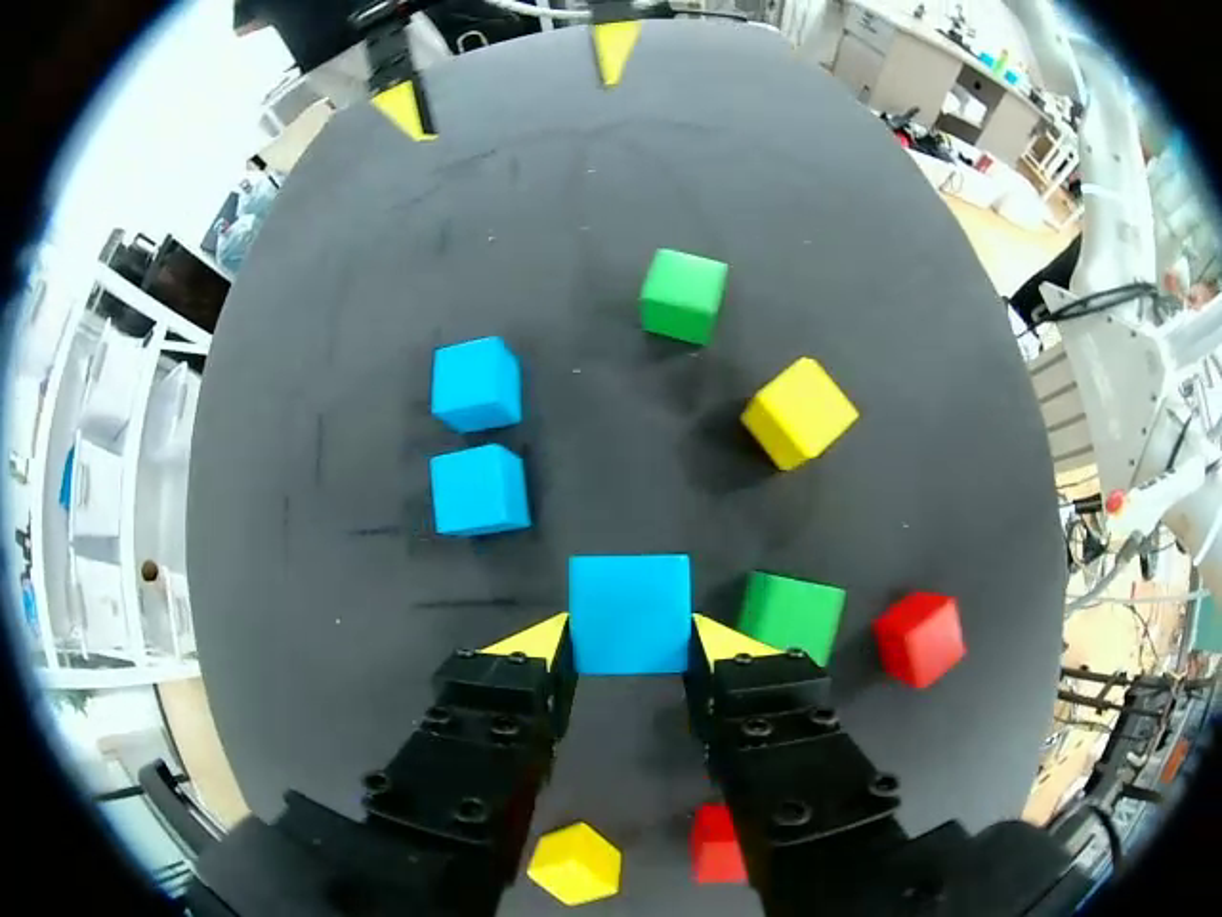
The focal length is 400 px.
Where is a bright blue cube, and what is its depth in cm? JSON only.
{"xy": [629, 614], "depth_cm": 9.9}
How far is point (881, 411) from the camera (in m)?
0.170
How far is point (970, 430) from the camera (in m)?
0.165
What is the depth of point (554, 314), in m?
0.188
